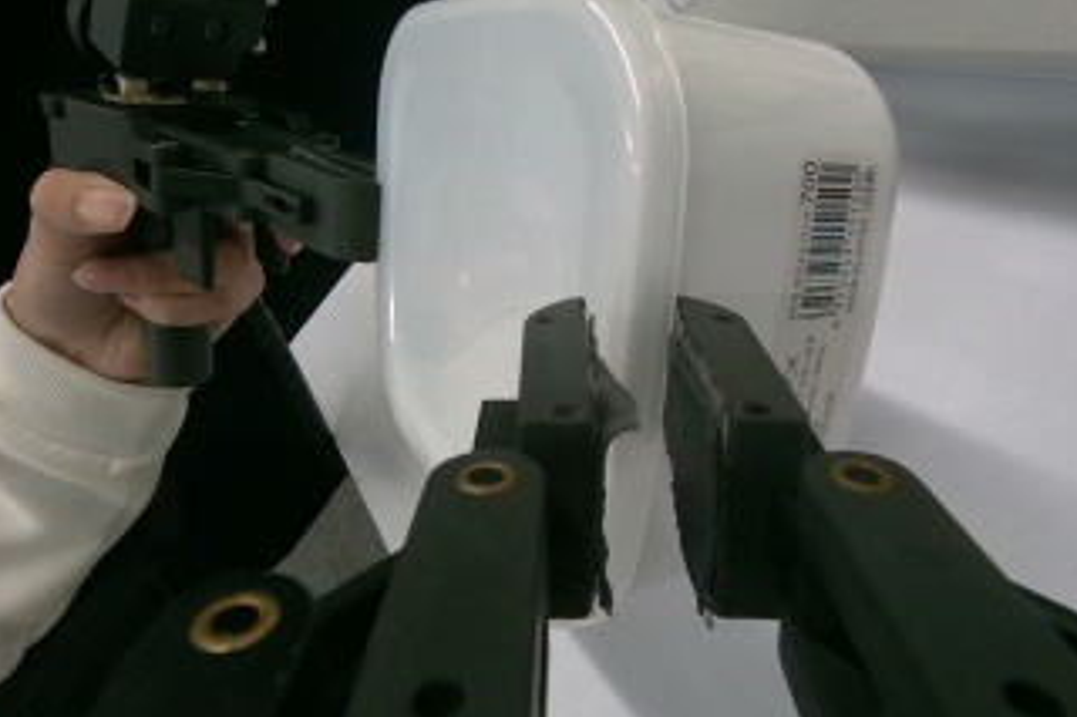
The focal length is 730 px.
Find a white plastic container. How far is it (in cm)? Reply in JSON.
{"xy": [620, 149], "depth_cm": 10.0}
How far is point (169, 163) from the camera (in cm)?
20.9
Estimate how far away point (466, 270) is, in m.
0.173
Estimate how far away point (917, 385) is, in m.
0.215
